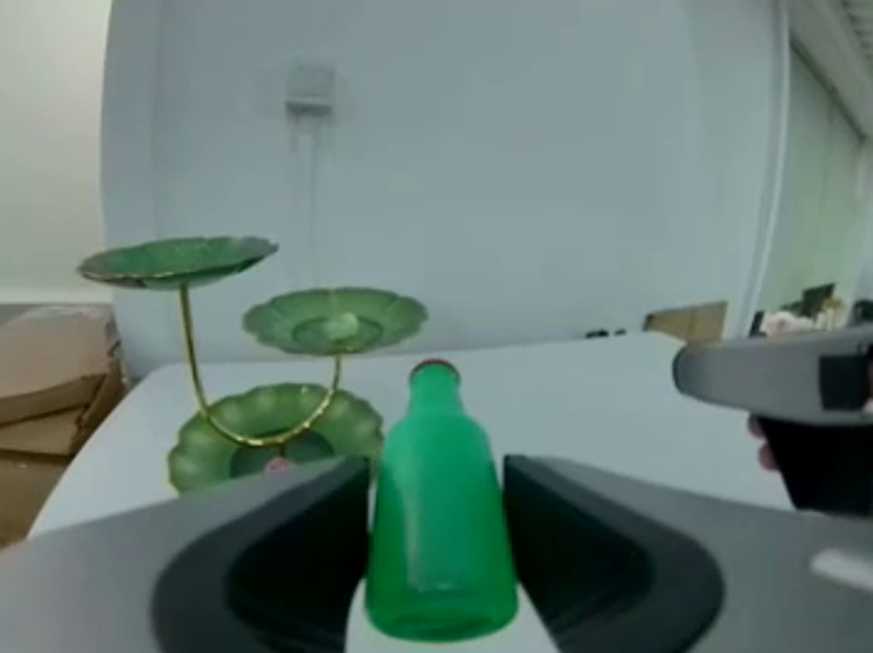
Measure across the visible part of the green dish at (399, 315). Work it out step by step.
True span ≈ 19.7 cm
Edges: (243, 321), (424, 321)
Span in pixels = 424 - 243 = 181 px
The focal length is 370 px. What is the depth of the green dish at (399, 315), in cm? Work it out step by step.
Distance from the camera = focal length × true span / span in pixels = 370 × 19.7 / 181 = 40.3 cm
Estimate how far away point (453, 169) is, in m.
0.762
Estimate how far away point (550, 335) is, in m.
0.979
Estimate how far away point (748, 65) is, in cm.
111.4
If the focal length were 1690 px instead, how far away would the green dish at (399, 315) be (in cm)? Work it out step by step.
Distance from the camera = focal length × true span / span in pixels = 1690 × 19.7 / 181 = 183.9 cm
